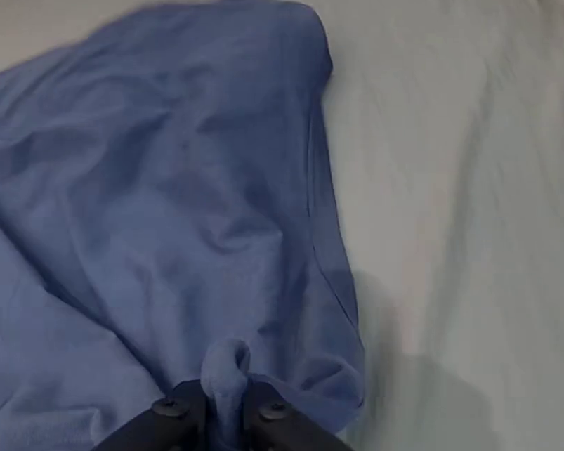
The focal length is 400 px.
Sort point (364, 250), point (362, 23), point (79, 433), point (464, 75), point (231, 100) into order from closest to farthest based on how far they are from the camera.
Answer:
point (79, 433)
point (364, 250)
point (231, 100)
point (464, 75)
point (362, 23)

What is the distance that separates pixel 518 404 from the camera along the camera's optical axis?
0.183 meters

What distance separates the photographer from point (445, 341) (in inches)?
8.08

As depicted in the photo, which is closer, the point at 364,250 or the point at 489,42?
the point at 364,250

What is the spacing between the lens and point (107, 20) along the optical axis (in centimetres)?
40.4

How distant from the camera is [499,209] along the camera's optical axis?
0.798ft

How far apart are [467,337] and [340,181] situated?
0.125 meters

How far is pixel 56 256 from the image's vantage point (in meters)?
0.232

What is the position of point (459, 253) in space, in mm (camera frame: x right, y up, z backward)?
(109, -17, -230)

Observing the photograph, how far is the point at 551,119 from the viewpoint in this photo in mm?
279

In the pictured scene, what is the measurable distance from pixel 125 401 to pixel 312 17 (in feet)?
1.029

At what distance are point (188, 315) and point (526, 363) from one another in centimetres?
19.1

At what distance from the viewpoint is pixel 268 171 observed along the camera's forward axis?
0.819ft

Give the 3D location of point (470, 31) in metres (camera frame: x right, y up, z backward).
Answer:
(0.191, 0.186, -0.339)

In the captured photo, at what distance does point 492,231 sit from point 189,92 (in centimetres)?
23.1

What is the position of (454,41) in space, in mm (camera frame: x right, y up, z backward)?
(167, 169, -332)

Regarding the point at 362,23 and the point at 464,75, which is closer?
the point at 464,75

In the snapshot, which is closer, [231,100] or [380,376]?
[380,376]

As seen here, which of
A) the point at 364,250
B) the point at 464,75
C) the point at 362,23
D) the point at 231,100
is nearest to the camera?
the point at 364,250

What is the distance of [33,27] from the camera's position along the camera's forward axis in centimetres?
42.8

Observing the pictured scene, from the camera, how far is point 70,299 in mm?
218

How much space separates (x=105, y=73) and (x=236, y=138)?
0.482ft

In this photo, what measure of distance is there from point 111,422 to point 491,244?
23.9cm
